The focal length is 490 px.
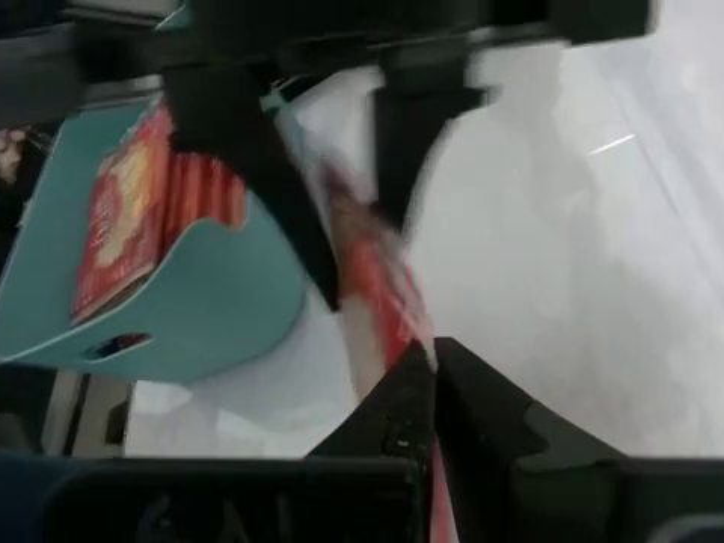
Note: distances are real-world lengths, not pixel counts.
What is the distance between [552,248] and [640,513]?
0.798ft

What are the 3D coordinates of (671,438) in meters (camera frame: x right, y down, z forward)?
(0.129, 0.070, 0.197)

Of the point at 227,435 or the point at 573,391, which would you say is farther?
the point at 227,435

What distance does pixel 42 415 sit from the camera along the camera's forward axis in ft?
6.560

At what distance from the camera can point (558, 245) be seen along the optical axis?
0.259 metres

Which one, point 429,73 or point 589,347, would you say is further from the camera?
point 589,347

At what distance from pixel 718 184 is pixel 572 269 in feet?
0.254

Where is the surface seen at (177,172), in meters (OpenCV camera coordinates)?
(-0.134, -0.072, 0.359)

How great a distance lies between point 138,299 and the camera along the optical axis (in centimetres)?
24.2

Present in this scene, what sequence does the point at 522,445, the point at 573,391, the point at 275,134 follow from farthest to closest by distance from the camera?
the point at 573,391, the point at 275,134, the point at 522,445

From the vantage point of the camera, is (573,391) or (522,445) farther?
(573,391)

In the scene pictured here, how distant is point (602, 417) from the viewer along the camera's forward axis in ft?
0.703

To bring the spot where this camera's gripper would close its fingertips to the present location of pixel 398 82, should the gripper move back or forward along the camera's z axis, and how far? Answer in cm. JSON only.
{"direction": "forward", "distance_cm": 3.4}

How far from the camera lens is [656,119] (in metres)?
0.257

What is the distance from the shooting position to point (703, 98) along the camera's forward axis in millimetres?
247

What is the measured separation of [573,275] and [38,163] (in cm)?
268.9

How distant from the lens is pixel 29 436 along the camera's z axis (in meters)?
1.044

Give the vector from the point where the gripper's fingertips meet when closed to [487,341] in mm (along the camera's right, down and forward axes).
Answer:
(53, 19, 151)

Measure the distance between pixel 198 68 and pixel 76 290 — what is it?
0.296m

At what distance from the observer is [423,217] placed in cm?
32.2

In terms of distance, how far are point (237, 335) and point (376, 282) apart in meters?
0.188

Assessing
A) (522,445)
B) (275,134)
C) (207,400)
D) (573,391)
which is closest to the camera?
(522,445)

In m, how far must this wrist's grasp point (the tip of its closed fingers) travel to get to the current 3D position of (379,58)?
0.090

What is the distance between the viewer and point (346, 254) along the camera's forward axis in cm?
15.8

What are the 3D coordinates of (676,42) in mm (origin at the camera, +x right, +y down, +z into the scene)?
(180, -131, 270)

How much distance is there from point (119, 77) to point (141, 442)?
0.321m

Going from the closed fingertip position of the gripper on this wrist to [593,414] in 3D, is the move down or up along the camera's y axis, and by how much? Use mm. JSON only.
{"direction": "down", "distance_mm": 46}
